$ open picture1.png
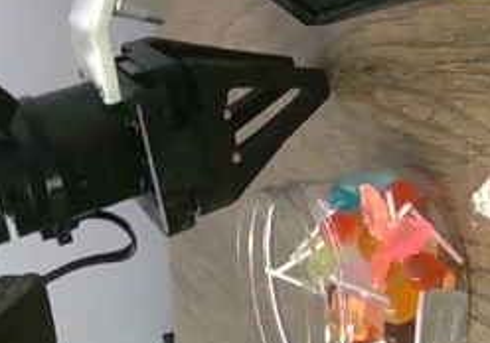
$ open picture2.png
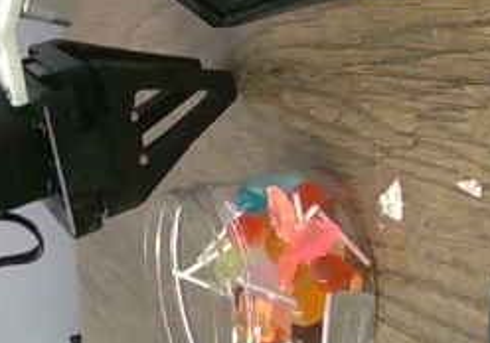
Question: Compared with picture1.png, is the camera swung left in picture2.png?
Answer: No.

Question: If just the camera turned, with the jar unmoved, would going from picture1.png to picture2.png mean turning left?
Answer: No.

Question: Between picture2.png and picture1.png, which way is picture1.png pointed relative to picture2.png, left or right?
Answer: Left.

